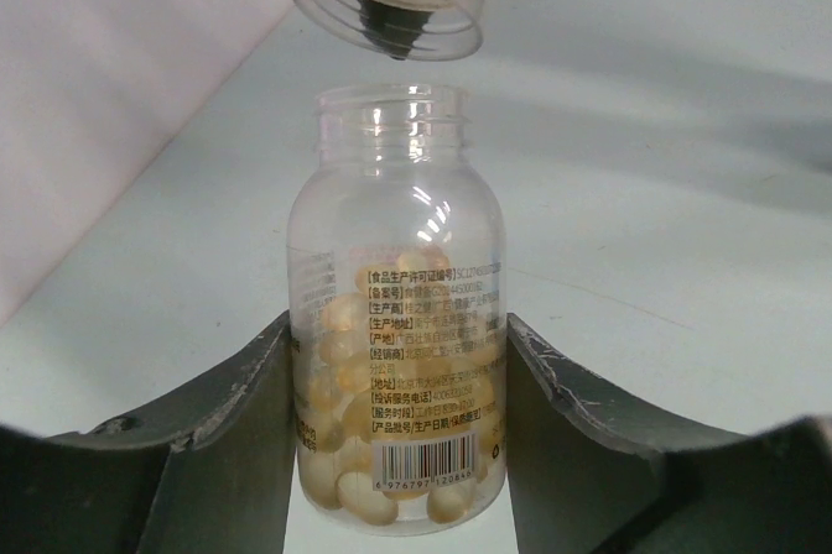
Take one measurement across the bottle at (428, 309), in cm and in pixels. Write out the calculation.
Real span ≈ 4.7 cm
Endpoints: (289, 311), (504, 308)
Span in pixels = √((504 - 289)² + (311 - 308)²) = 215 px
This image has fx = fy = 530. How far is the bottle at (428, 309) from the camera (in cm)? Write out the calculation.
Distance from the camera = focal length · real span / span in pixels = 530 · 4.7 / 215 = 11.6 cm
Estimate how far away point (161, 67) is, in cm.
62.7
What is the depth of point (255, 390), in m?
0.09
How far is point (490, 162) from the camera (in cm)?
50.1
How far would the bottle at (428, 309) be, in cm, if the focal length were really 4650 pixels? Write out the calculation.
Distance from the camera = focal length · real span / span in pixels = 4650 · 4.7 / 215 = 101.7 cm
